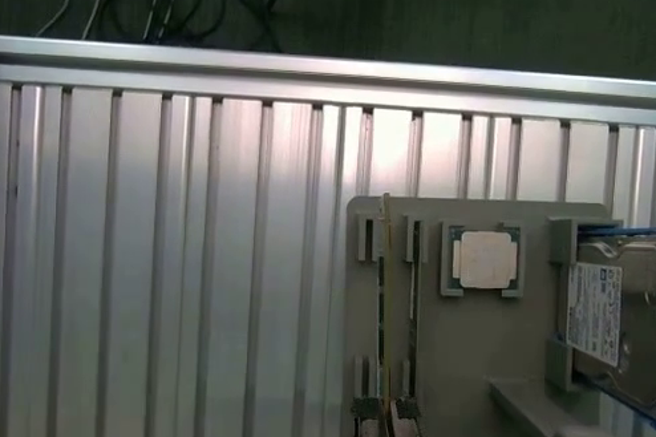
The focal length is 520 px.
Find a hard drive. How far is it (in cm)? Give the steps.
Position in the image: (638, 338)
Endpoints: (636, 409), (644, 236)
Span in pixels = √((644 - 636)² + (409 - 236)²) = 173 px
Real span ≈ 10.0 cm
Distance from the camera = focal length × real span / span in pixels = 520 × 10.0 / 173 = 30.1 cm
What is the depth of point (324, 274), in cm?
42.0
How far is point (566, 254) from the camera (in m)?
0.386
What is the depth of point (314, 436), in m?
0.421
